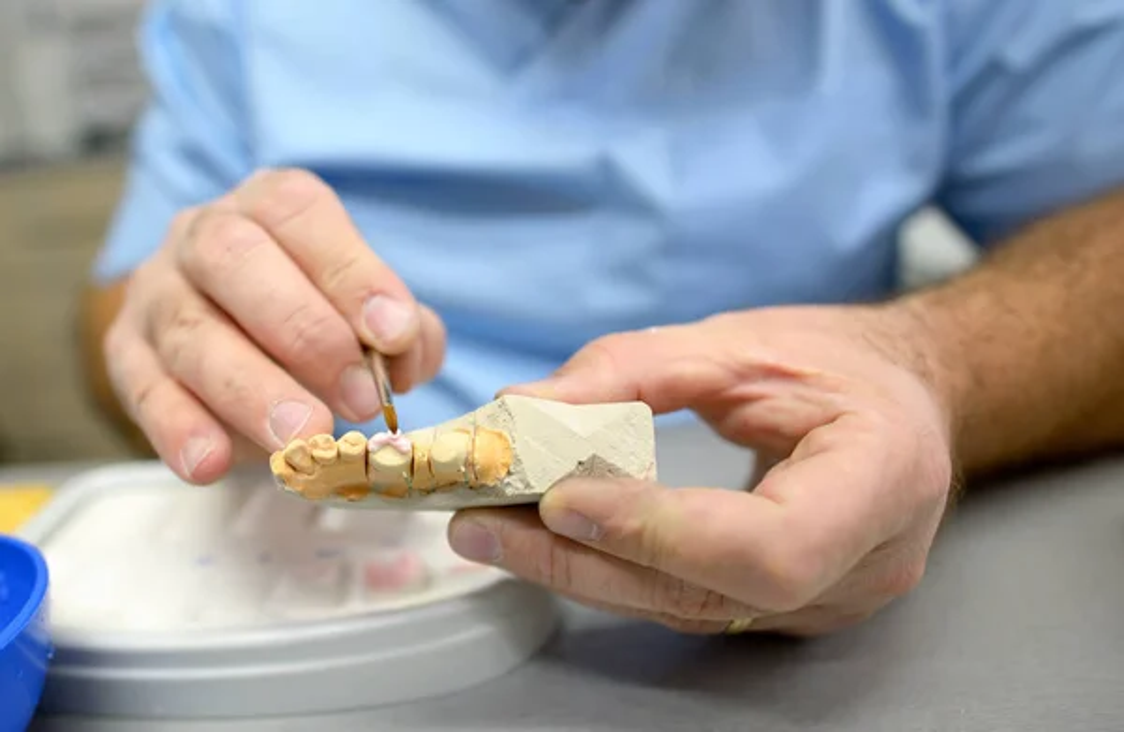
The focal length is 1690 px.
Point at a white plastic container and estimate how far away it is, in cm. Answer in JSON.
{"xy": [265, 601], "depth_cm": 34.5}
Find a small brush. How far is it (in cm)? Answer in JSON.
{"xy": [383, 386], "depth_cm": 34.5}
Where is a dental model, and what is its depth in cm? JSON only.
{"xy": [473, 457], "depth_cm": 30.4}
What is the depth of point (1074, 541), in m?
0.377
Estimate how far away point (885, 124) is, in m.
0.477
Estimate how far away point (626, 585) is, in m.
0.320
